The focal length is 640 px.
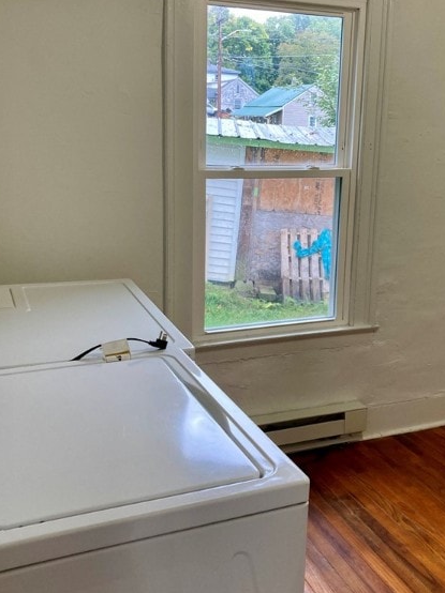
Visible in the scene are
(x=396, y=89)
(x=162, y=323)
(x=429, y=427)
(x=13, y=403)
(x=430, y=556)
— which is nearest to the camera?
(x=13, y=403)

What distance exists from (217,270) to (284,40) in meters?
0.95

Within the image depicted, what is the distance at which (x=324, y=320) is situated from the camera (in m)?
2.81

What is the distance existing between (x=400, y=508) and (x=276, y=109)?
5.28 feet

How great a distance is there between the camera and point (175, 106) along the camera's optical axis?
229 cm

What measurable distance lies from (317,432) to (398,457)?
14.7 inches

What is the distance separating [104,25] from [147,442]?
1.60 m

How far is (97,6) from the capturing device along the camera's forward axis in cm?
212

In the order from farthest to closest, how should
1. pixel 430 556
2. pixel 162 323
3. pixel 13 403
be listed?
pixel 430 556 > pixel 162 323 > pixel 13 403

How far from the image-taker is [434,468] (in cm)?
272

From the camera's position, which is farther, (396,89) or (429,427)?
(429,427)

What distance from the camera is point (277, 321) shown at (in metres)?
2.74

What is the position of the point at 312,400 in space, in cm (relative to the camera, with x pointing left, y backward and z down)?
(-40, -283, 46)

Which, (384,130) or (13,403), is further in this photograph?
(384,130)

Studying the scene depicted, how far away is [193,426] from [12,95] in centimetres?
145

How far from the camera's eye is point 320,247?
274 cm

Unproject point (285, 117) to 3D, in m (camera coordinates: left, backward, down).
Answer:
(-0.25, -2.53, -0.72)

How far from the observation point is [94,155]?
2242 mm

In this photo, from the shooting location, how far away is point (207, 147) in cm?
245

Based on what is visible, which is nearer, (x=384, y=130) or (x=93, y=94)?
(x=93, y=94)

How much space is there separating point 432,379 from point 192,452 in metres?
2.26

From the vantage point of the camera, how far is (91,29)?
83.9 inches

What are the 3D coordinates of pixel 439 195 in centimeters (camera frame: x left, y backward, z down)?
(-97, -281, -46)
